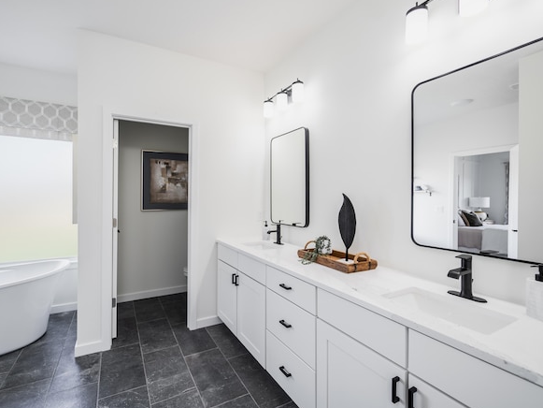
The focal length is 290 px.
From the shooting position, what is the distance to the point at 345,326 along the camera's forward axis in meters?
1.33

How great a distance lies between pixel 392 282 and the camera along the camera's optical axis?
153 cm

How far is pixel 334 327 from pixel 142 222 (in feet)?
10.0

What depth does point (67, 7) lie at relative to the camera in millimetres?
2128

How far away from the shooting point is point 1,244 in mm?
3177

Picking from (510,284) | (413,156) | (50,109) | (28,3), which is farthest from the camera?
(50,109)

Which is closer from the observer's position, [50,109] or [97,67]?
[97,67]

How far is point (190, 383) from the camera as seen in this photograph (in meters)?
2.03

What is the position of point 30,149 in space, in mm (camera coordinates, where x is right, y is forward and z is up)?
(-2705, 3294, 614)

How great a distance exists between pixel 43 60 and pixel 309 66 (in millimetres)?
2686

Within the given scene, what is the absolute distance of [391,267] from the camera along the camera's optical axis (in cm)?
180

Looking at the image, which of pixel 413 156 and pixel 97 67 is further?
pixel 97 67

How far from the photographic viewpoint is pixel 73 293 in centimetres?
334

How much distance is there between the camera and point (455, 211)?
4.76 feet

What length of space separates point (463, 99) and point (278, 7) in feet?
4.84

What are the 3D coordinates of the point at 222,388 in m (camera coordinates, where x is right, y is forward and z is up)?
(-0.32, 1.97, -1.23)

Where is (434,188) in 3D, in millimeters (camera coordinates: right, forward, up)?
(865, 1539, 82)

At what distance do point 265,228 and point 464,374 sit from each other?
2.17 metres

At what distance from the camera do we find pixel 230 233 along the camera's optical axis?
3.08m

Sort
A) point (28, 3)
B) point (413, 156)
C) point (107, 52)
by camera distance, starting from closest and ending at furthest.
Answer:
1. point (413, 156)
2. point (28, 3)
3. point (107, 52)

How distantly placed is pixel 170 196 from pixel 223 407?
268cm

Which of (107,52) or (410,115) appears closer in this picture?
(410,115)

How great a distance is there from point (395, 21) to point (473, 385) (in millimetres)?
1877
